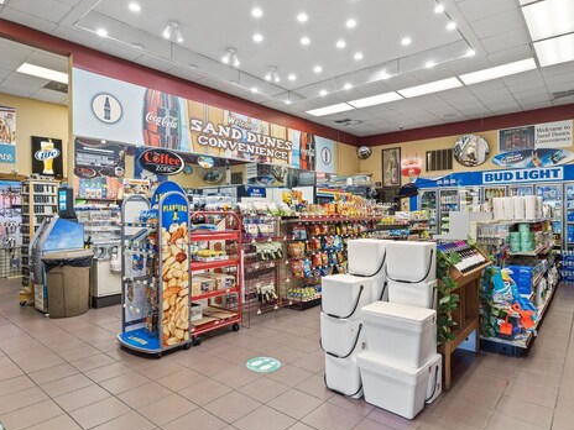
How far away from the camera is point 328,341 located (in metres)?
3.04

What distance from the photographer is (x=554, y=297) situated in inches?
250

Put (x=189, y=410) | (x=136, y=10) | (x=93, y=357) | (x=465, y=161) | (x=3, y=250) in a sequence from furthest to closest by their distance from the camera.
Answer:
1. (x=465, y=161)
2. (x=3, y=250)
3. (x=136, y=10)
4. (x=93, y=357)
5. (x=189, y=410)

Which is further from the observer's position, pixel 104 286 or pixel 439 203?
pixel 439 203

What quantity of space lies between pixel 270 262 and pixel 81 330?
8.63 ft

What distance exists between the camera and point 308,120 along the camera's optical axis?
1058cm

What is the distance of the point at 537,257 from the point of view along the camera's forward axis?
5522 mm

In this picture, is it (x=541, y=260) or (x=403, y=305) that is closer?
(x=403, y=305)

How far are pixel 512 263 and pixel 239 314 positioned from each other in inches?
149

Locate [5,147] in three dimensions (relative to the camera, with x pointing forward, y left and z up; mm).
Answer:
(8152, 6293, 1506)

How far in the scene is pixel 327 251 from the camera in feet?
20.3

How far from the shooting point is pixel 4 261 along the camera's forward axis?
859cm

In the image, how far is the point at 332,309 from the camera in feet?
9.87

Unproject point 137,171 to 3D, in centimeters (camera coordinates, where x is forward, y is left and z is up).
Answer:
(668, 273, 80)

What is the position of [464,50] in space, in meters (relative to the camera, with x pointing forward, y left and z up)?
(6.28, -3.06, 2.84)

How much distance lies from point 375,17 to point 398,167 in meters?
7.20

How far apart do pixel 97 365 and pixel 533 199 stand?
587cm

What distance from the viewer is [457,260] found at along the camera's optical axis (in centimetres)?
321

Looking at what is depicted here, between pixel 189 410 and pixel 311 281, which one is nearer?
pixel 189 410

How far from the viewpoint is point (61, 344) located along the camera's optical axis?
13.7ft

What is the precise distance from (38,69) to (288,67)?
189 inches

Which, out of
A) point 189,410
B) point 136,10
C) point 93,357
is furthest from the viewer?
point 136,10

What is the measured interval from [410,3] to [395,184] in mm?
7616
